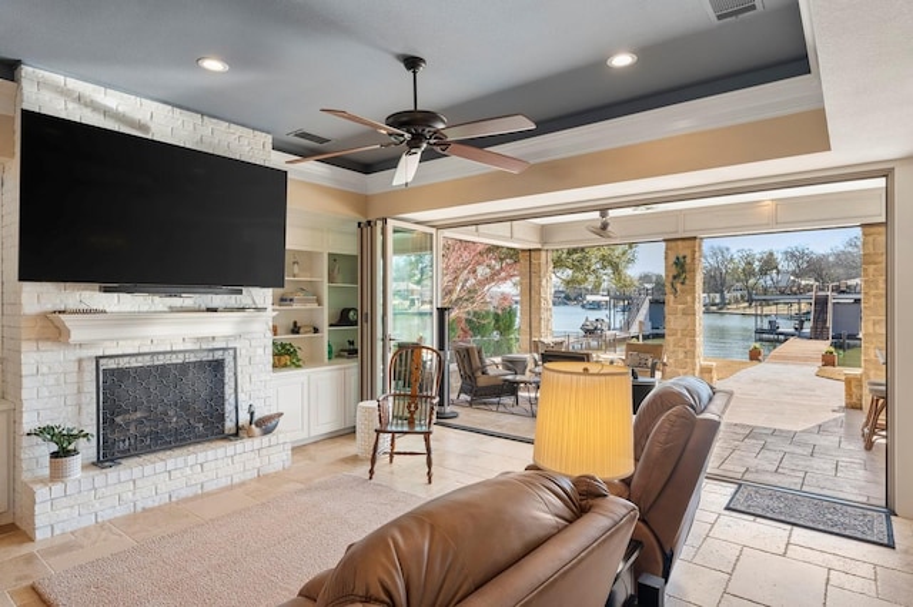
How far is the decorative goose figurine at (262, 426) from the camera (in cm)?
445.7
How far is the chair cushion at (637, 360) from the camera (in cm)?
673.0
